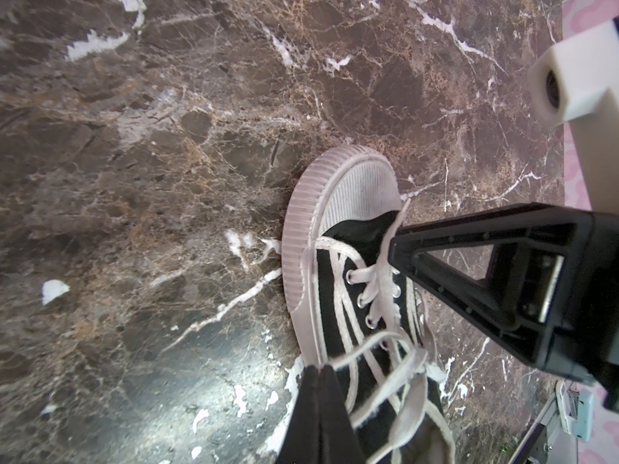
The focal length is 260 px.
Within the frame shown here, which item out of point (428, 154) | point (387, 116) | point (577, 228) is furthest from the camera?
point (428, 154)

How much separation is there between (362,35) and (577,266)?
21.1cm

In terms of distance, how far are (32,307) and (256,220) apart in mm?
111

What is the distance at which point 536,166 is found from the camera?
1.379ft

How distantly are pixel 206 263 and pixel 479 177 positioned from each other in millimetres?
335

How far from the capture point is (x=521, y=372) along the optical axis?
0.416 meters

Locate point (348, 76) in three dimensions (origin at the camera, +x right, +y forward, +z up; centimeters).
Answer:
(3.1, 20.9, 11.7)

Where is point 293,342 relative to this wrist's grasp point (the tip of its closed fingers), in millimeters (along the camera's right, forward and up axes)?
(-14, 95, -24)

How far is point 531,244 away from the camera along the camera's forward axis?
0.110m

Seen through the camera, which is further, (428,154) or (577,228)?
(428,154)

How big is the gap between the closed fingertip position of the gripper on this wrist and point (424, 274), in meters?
0.082

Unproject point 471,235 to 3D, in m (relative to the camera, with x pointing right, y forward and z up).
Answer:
(0.079, 0.124, -0.002)

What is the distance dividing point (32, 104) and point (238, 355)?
158mm

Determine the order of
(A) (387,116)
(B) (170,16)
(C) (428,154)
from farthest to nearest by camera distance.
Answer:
(C) (428,154)
(A) (387,116)
(B) (170,16)

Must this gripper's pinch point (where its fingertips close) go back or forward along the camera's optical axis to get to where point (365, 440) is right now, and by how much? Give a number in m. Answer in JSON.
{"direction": "forward", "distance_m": 0.052}

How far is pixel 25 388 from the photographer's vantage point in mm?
120

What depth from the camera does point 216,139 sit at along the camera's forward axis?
158 mm

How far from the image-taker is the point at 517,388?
16.21 inches

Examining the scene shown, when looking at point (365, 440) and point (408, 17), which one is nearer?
point (365, 440)

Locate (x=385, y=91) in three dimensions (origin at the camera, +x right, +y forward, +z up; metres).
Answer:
(0.069, 0.231, 0.118)

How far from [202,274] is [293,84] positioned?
13.4cm

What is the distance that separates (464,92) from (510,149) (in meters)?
0.137

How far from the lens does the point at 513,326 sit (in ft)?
0.379

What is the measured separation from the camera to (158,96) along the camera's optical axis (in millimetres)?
142

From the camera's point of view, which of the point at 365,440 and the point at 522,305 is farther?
the point at 365,440

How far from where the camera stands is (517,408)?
1.362 ft

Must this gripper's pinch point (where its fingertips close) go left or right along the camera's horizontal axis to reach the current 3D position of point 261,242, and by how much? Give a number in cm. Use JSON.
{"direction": "left", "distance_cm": 3.4}
